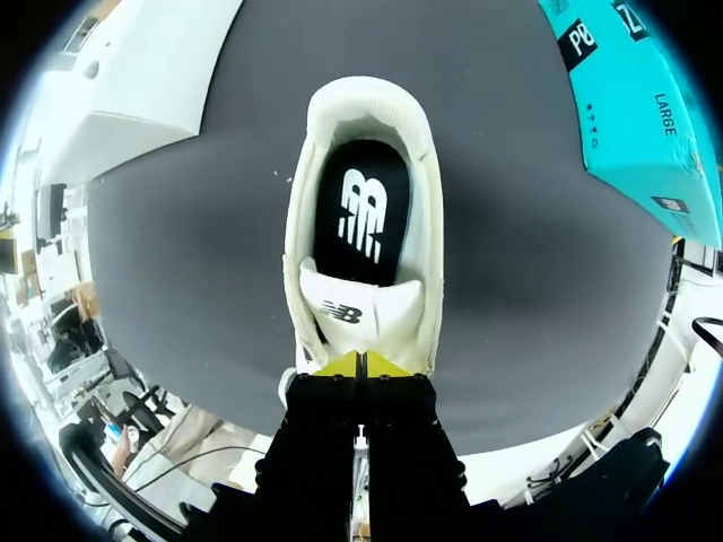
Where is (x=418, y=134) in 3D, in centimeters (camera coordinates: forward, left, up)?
(8.1, -2.1, 5.1)

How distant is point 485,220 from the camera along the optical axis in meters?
0.18

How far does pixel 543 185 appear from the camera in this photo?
0.17 m

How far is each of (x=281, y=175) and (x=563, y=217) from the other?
26.7 cm

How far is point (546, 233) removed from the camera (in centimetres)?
17.6

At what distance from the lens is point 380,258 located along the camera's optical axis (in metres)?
0.16

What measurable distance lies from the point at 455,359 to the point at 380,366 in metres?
0.16

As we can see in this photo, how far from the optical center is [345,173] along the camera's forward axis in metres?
0.14

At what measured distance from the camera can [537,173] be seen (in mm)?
165

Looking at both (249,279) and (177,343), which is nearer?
(249,279)

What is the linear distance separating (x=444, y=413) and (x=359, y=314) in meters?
0.23

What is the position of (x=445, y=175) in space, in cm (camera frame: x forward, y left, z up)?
(17.5, -6.6, 7.3)

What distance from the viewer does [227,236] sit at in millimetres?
203

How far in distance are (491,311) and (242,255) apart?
0.786 ft

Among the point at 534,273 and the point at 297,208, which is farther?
the point at 534,273

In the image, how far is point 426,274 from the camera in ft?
0.33

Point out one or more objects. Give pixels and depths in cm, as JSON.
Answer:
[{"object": "black insole", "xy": [362, 216], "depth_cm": 15.2}, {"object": "tongue", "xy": [356, 311], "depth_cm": 9.5}]

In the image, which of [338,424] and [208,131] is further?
[208,131]
